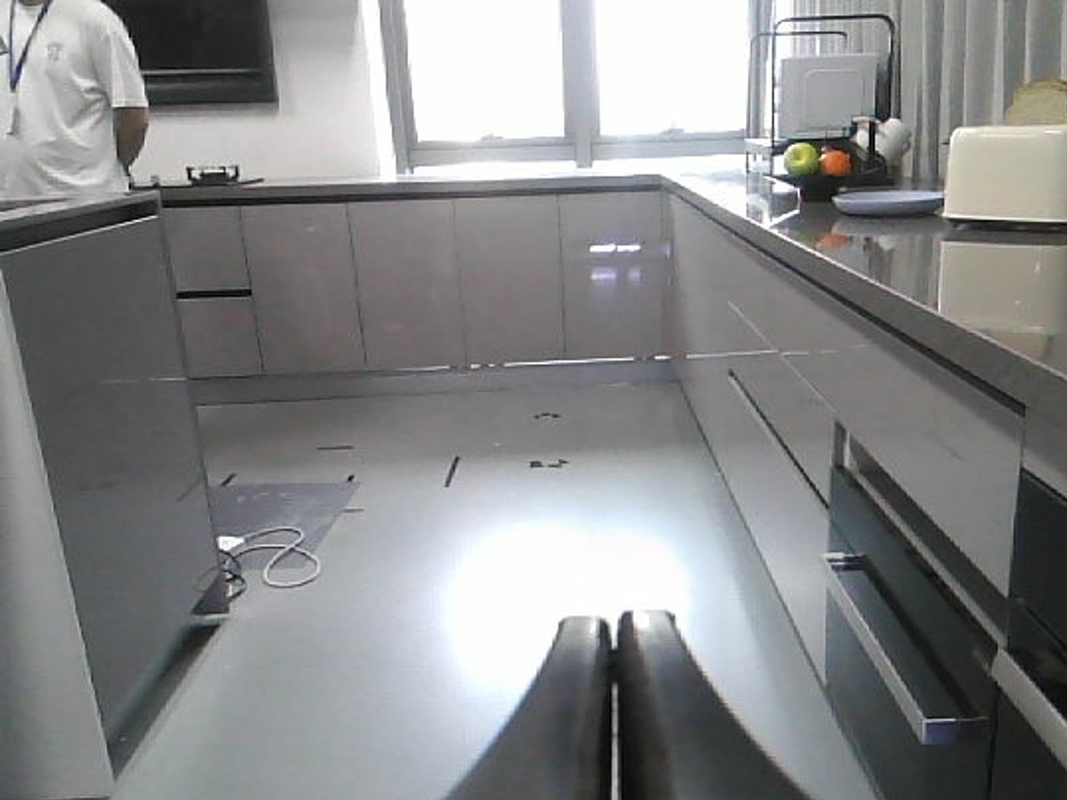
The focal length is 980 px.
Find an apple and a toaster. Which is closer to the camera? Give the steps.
Apple: at (802, 157), depth ≈ 226.5 cm
Toaster: at (1032, 177), depth ≈ 152.3 cm
Depths: 152.3 < 226.5
Closer to the camera: toaster
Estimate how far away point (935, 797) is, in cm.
113.2
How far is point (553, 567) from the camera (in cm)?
236.3
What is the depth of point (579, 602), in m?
2.18
